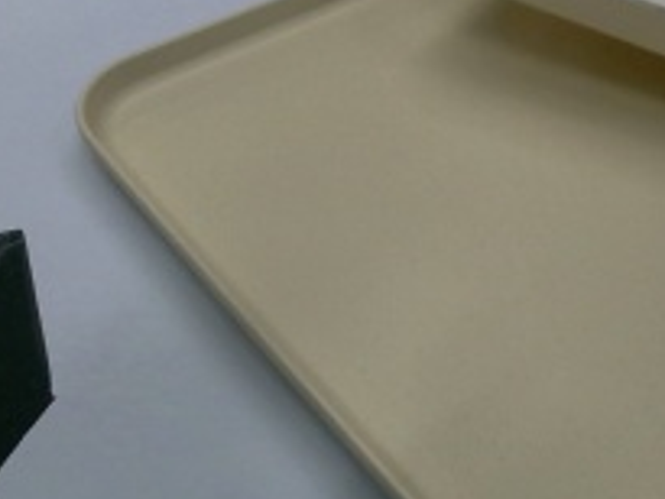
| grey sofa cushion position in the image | No grey sofa cushion in view. |
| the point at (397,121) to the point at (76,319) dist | 13 cm. |
